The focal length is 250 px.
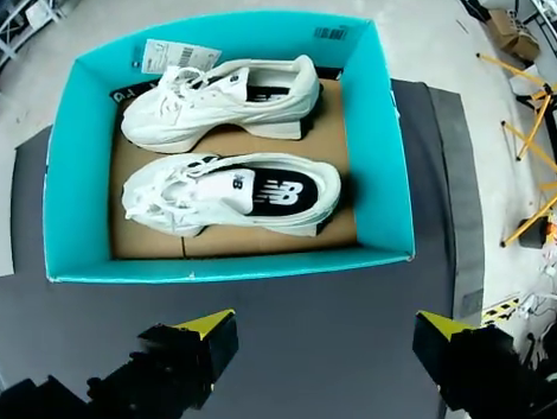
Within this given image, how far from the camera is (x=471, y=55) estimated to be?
1271 mm

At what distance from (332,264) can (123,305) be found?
0.353 metres

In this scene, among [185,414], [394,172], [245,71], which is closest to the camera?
[394,172]

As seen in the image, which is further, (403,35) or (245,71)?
(403,35)

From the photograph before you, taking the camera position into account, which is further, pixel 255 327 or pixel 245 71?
pixel 255 327

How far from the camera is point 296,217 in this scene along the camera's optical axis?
10.21 inches

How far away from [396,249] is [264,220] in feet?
0.454

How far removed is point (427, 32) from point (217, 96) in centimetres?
193.9

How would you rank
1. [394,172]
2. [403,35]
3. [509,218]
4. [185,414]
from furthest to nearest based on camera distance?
1. [403,35]
2. [509,218]
3. [185,414]
4. [394,172]

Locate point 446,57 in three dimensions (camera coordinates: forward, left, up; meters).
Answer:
(1.247, -1.128, 1.143)

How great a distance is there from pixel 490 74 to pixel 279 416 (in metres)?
2.457

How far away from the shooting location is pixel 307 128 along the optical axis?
357 millimetres

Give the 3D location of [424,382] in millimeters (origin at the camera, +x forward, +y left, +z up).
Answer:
(332, -266, -337)

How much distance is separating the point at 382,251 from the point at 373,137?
0.129 meters

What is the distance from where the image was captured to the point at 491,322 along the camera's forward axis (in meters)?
1.076

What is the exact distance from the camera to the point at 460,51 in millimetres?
1266

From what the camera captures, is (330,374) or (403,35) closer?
(330,374)

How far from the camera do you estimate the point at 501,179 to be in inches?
45.91

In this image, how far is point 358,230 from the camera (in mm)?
337

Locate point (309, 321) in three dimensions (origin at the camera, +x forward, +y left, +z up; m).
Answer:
(0.342, -0.042, -0.165)

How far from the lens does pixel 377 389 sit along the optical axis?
0.331 m

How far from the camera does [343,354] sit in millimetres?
337

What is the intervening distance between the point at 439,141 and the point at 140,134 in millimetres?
488
